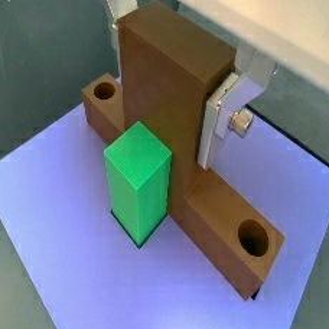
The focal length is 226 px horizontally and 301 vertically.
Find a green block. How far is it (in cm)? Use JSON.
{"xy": [137, 179], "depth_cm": 12.7}
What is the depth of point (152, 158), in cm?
13.6
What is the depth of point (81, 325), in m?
0.14
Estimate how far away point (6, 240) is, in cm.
21.4
